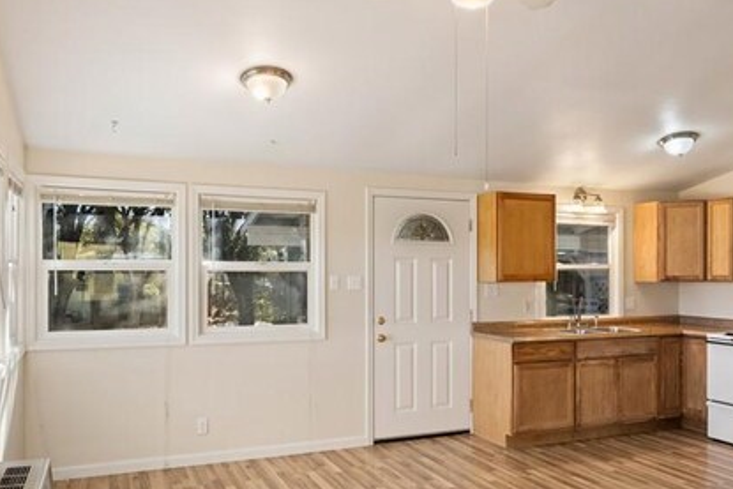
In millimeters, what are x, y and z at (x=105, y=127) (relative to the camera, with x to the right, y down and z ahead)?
(-1628, -721, 4104)

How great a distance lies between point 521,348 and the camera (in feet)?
16.3

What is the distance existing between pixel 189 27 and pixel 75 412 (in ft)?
8.94

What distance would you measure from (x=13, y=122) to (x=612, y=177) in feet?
15.2

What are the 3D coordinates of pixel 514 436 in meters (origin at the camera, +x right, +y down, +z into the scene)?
(1.16, 1.51, 4.91)

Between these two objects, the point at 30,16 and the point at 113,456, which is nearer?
the point at 30,16

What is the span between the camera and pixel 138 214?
182 inches

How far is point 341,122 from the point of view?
13.9ft

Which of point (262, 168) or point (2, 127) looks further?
point (262, 168)

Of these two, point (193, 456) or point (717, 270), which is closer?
point (193, 456)

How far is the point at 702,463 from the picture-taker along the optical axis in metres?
4.48

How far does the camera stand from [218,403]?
4667 millimetres

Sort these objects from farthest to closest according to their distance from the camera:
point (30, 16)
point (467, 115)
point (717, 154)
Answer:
point (717, 154), point (467, 115), point (30, 16)

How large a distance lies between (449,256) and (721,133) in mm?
2290

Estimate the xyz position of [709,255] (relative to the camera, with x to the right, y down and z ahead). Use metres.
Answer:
(3.04, 0.10, 5.58)

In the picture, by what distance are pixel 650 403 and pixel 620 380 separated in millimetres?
396

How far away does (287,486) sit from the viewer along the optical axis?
4.07 m

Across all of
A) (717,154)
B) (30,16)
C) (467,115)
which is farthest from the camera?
(717,154)

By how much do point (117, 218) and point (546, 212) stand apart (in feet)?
11.2

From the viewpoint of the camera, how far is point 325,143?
4.57m

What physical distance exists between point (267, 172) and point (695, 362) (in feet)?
13.1

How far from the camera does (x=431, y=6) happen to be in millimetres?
3047

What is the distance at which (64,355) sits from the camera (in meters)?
4.31
